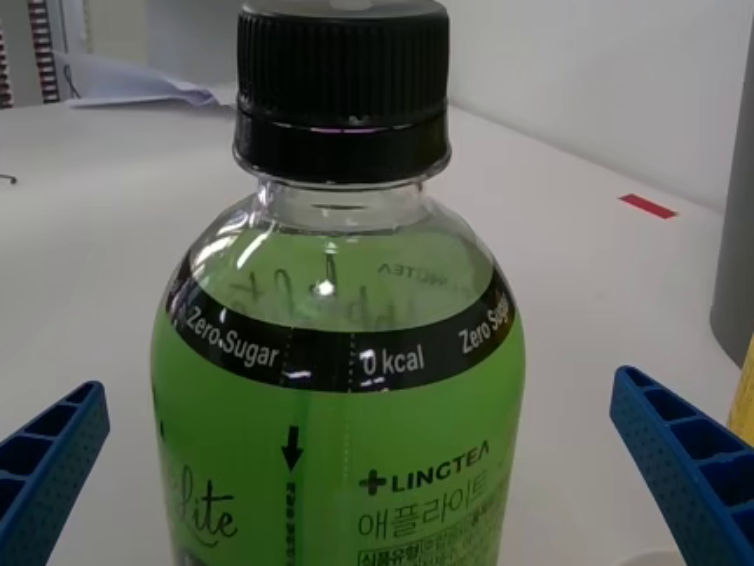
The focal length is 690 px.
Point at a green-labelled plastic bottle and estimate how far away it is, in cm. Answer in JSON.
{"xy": [344, 458], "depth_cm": 9.0}
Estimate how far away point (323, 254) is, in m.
0.09
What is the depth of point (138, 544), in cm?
25.3
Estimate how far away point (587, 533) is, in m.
0.26
